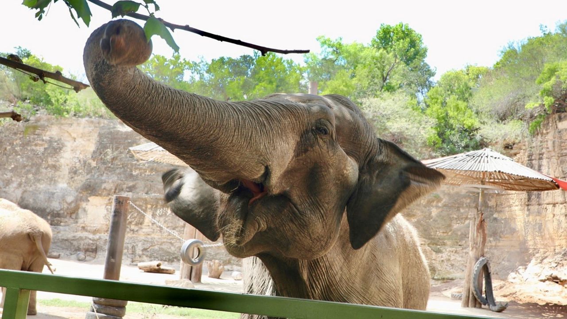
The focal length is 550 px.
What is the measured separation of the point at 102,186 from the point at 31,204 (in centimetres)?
249

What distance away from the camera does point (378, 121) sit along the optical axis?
21.9m

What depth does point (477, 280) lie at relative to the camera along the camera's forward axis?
10055mm

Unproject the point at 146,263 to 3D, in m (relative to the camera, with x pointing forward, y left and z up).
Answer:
(12.92, 3.23, -2.44)

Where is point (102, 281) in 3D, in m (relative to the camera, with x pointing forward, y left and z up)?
(1.14, 0.37, -0.25)

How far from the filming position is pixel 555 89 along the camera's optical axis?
54.3 feet

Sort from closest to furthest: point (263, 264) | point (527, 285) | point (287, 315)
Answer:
1. point (287, 315)
2. point (263, 264)
3. point (527, 285)

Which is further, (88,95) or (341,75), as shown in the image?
(341,75)

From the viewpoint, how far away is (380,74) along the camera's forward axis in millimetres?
30484

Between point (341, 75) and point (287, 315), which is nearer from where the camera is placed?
point (287, 315)

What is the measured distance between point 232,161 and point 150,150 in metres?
7.70

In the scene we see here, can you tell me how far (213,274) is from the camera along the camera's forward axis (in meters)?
12.9

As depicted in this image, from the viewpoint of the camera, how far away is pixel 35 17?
1294 millimetres

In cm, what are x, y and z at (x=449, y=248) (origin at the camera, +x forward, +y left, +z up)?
(1650, -498, -268)

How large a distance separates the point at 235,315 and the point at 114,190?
13339mm

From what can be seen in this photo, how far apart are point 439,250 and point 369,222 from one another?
15471 millimetres

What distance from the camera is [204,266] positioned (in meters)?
15.7

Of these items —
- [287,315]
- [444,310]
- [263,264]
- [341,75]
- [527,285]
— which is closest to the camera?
[287,315]

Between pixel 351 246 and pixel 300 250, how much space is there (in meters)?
0.25

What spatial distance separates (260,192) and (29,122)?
19.6 metres

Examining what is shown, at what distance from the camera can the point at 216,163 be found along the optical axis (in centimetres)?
155

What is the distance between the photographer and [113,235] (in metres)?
6.04

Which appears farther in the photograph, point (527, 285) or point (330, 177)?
point (527, 285)
